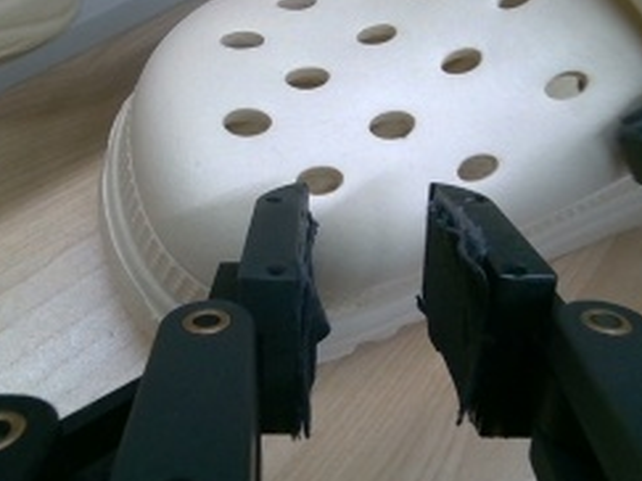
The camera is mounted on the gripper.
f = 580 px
Operator: Range to the spot at pixel [11, 130]?
Robot: It's about 17.1 cm away.
Operator: Compute the depth of the spot at pixel [207, 273] in camera coordinates.
Robot: It's about 11.8 cm away.
Operator: Distance from camera to the spot at pixel [574, 38]: does it exceed 32 cm? (Y/N)
Robot: N
Operator: Estimate the distance that separates the spot at pixel [11, 130] and the spot at pixel [521, 223].
Robot: Somewhere around 14.8 cm.
Operator: What's the distance from my viewpoint to the spot at pixel [429, 33]?
Robot: Maybe 13.5 cm.
Operator: Verify: the spot at pixel [521, 223] has smaller depth from the camera than the spot at pixel [228, 302]. (Y/N)
Robot: N
Operator: Work out how far the spot at pixel [416, 336] is from the camera's viewpoint.
Robot: 17.8 cm from the camera.
Operator: How far is it from the spot at pixel [207, 273] over to the spot at pixel [429, 33]?
Robot: 7.6 cm or so.
